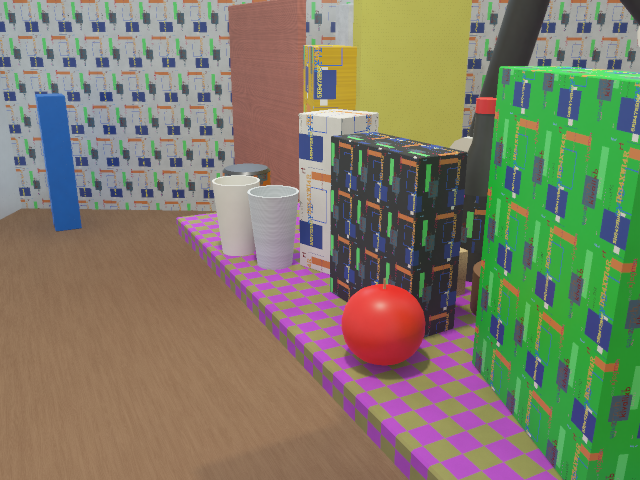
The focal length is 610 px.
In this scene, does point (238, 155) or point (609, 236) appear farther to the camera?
point (238, 155)

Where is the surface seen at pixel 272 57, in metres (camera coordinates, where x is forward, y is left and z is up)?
(2.642, 0.207, 0.795)

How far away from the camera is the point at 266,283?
78.3 cm

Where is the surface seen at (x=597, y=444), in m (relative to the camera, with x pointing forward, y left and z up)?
(0.399, -0.183, -0.135)

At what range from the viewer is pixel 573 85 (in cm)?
39.9

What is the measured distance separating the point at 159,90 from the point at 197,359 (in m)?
2.237

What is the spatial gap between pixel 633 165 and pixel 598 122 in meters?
0.043

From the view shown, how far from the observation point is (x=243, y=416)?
1880mm

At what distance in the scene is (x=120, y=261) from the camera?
317.7cm

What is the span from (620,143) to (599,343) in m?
0.126

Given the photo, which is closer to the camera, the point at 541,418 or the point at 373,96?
the point at 541,418

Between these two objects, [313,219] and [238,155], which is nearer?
[313,219]

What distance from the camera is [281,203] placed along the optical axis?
0.792 meters

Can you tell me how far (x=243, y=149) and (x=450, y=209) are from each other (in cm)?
262.1

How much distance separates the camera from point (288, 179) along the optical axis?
2675mm

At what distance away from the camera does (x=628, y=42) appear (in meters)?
3.656

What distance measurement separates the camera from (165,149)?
3987 millimetres
